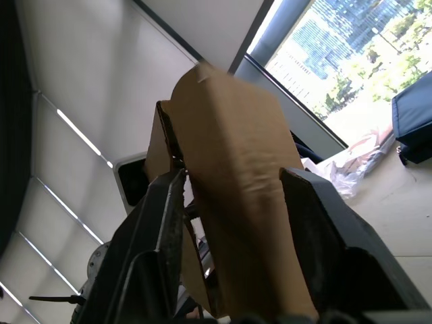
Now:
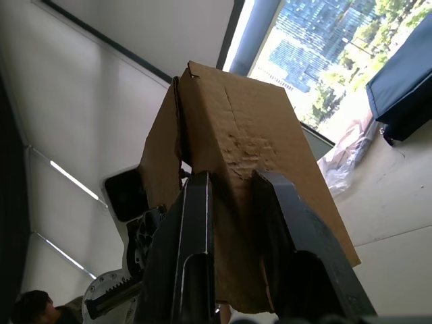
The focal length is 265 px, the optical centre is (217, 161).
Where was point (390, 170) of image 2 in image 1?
[398, 190]
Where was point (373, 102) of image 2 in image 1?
[397, 119]
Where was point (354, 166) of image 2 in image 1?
[363, 176]
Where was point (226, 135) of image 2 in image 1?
moved
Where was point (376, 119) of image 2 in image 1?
[397, 138]
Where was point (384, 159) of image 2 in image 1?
[395, 177]
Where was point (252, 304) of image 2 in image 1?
on the gripper
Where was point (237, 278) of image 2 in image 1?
on the gripper
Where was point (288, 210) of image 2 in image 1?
on the gripper
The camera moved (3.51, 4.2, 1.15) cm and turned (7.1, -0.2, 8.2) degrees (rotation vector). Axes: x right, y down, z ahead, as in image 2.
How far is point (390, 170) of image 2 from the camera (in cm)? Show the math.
In image 1: (398, 190)
Lens distortion: small
Corrected for the turn = (398, 190) rotated by (-7.1, 0.2, -8.2) degrees = (407, 197)
Disparity in y = 197 − 170 = 27 px
Pixels from centre = 197 − 161 = 36 px
Depth = (focal length × move down − pixels from centre × move ahead) / disparity = (265 × 4.2 − 36 × 1.15) / 27 = (1113 − 41.4) / 27 = 1071.6 / 27 = 39.7 cm
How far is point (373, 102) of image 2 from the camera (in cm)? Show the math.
In image 1: (397, 119)
Lens distortion: small
Corrected for the turn = (397, 119) rotated by (-7.1, 0.2, -8.2) degrees = (390, 127)
Disparity in y = 127 − 102 = 25 px
Pixels from centre = 127 − 161 = -34 px
Depth = (focal length × move down − pixels from centre × move ahead) / disparity = (265 × 4.2 − (-34) × 1.15) / 25 = (1113 − (-39.1)) / 25 = 1152.1 / 25 = 46.1 cm
